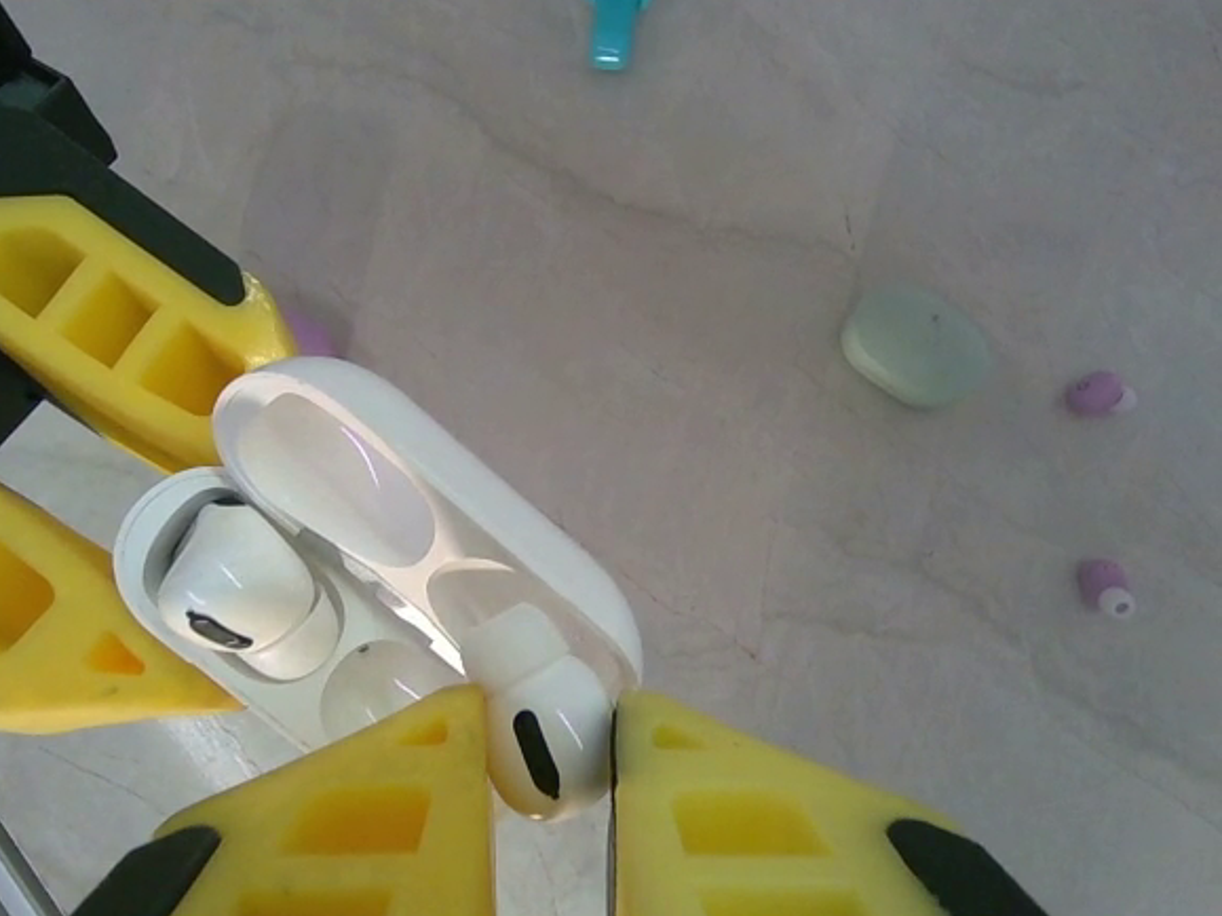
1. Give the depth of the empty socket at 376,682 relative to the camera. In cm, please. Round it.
10
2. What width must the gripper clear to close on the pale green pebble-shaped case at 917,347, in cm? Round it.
6
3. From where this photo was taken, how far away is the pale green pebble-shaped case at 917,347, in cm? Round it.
34
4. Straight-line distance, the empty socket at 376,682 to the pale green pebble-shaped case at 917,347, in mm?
306
